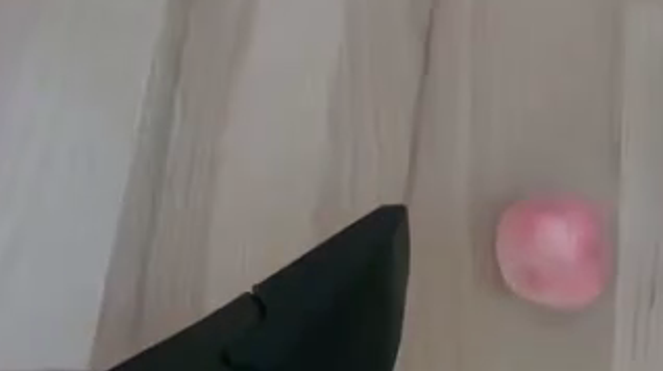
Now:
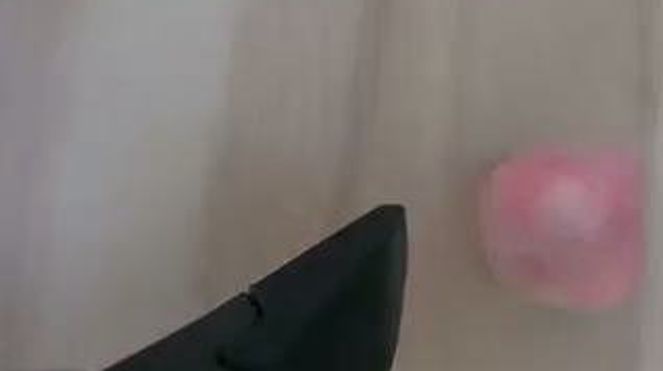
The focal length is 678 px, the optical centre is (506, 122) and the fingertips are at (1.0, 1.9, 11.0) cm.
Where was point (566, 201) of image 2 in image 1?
[554, 230]
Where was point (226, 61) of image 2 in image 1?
[324, 130]
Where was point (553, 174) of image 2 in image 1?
[546, 212]
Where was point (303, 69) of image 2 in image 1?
[375, 136]
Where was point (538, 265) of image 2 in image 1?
[536, 275]
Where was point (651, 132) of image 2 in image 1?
[618, 183]
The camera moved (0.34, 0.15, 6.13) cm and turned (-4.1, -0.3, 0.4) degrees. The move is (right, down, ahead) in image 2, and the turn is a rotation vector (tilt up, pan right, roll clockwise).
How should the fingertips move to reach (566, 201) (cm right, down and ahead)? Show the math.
Match in image 1: (554, 230)
Lens distortion: small
With the camera's turn undone = (554, 230) rotated by (4.1, 0.3, -0.4) degrees = (558, 180)
Parallax in y = 180 - 201 = -21 px
Pixels from centre = 180 - 122 = 58 px
Depth = (focal length * move down - pixels from centre * move ahead) / parallax = (678 * 0.15 - 58 * 6.13) / (-21) = (101.7 - 355.54) / (-21) = -253.84 / (-21) = 12.1 cm
Right of the camera = (x - centre x) * depth / focal length = (566 - 506) * 12.1 / 678 = 1.1 cm
Down from the camera = (y - centre y) * depth / focal length = (201 - 122) * 12.1 / 678 = 1.4 cm
From the fingertips = (right, down, depth) - fingertips = (1.1, 1.4, 12.1) - (1.0, 1.9, 11.0) = (0.1, -0.5, 1.1) cm
Between the fingers? maybe
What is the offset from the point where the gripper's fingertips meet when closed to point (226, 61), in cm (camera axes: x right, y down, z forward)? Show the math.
Match in image 1: (324, 130)
Lens distortion: small
With the camera's turn undone = (324, 130) rotated by (4.1, 0.3, -0.4) degrees = (327, 83)
Parallax in x = 327 - 226 = 101 px
Pixels from centre = 327 - 506 = -179 px
Depth = (focal length * move right - pixels from centre * move ahead) / parallax = (678 * 0.34 - (-179) * 6.13) / 101 = (230.52 - (-1097.27)) / 101 = 1327.79 / 101 = 13.1 cm
Right of the camera = (x - centre x) * depth / focal length = (226 - 506) * 13.1 / 678 = -5.4 cm
Down from the camera = (y - centre y) * depth / focal length = (61 - 122) * 13.1 / 678 = -1.2 cm
From the fingertips = (right, down, depth) - fingertips = (-5.4, -1.2, 13.1) - (1.0, 1.9, 11.0) = (-6.4, -3.1, 2.1) cm
Between the fingers? no
